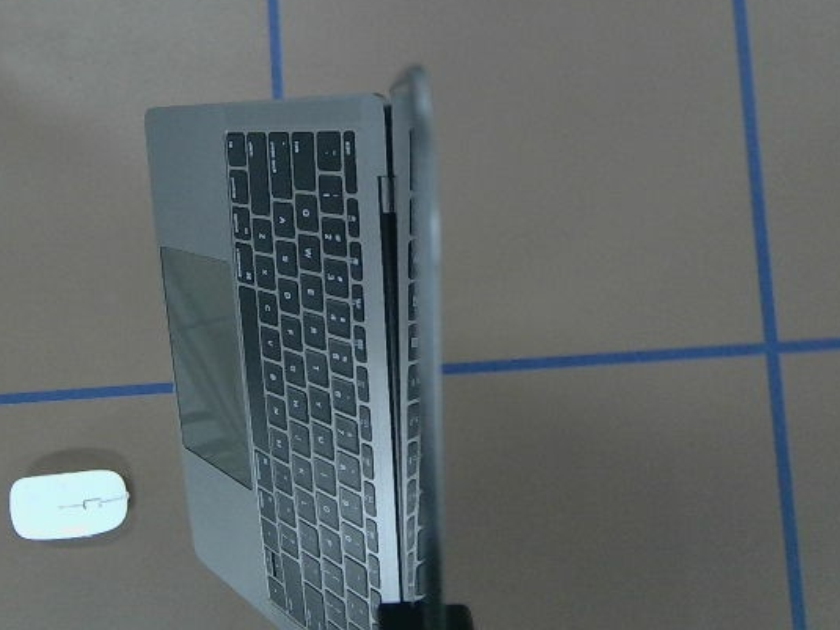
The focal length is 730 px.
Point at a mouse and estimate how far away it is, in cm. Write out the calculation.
Pixel: (69, 505)
Edges: (9, 511), (130, 501)
Size in pixels = √((130 - 9)² + (511 - 501)²) = 121 px
True size ≈ 9.8 cm
Distance from the camera = focal length · true size / size in pixels = 730 · 9.8 / 121 = 59.1 cm
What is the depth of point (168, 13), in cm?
60.6
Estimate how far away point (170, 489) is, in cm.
58.4
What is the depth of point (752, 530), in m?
0.52
